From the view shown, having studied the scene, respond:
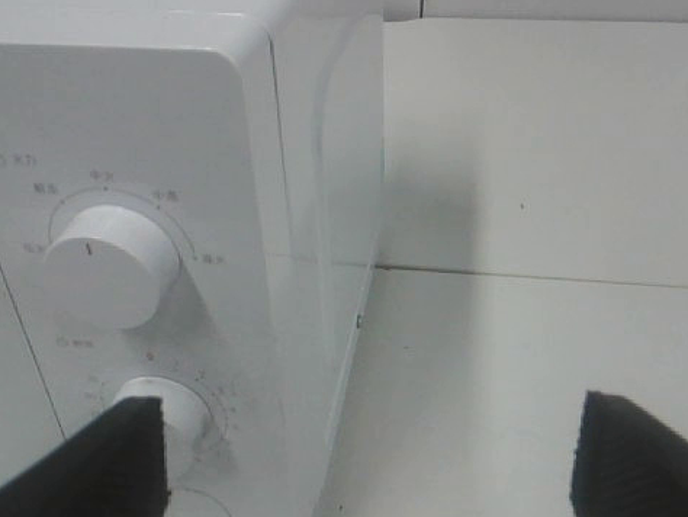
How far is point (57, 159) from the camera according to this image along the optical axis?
0.728 feet

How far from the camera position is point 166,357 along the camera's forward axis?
263mm

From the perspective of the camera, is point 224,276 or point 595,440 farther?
point 224,276

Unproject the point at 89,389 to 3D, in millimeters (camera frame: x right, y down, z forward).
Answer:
(-96, 50, 280)

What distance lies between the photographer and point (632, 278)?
0.525 meters

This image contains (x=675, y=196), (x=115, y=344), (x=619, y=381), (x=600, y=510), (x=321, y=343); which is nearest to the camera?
(x=600, y=510)

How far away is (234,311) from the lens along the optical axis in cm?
24.6

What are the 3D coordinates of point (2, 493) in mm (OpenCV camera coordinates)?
(-40, 28, 88)

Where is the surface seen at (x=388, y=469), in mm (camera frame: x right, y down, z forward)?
(24, 114, 391)

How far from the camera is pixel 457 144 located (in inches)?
27.84

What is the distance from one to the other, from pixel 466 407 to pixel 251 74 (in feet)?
0.915

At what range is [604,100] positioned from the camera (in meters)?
0.785

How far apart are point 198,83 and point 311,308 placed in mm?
127

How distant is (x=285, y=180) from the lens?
0.248 m

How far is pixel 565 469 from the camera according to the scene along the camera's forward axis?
0.389m

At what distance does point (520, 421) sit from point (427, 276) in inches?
5.79

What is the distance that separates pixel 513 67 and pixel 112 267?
743 mm

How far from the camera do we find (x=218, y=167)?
215 millimetres

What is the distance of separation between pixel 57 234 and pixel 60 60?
0.060m

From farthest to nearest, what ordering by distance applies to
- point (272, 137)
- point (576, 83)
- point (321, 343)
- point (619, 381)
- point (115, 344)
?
point (576, 83) → point (619, 381) → point (321, 343) → point (115, 344) → point (272, 137)

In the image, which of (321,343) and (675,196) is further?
(675,196)

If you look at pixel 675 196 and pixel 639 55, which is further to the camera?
pixel 639 55

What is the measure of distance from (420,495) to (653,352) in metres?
0.193
